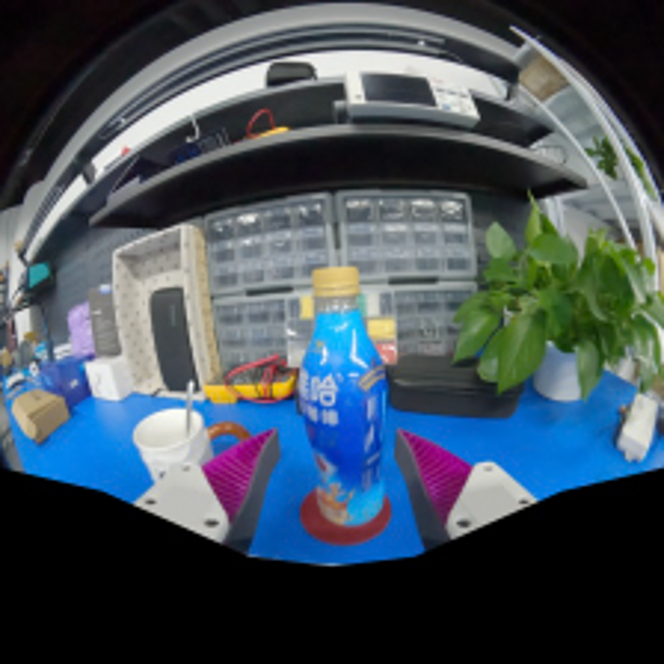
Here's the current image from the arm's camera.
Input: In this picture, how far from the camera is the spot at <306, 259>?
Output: 48.2 centimeters
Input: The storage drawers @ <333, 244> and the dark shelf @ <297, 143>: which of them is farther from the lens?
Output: The storage drawers
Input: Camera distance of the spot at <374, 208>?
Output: 45.1 centimeters
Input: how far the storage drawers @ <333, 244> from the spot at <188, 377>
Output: 39.2 centimeters
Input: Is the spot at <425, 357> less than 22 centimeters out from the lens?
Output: No
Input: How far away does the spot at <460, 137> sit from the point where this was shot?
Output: 28.1 centimeters
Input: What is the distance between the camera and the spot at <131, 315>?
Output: 48.7 centimeters
